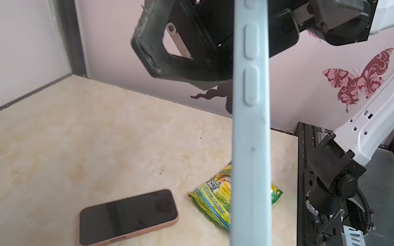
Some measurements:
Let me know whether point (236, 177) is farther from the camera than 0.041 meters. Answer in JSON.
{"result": true}
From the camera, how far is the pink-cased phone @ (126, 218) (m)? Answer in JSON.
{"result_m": 0.437}
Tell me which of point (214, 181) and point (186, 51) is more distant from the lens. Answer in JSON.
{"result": "point (214, 181)"}
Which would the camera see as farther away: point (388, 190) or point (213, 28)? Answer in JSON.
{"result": "point (388, 190)"}
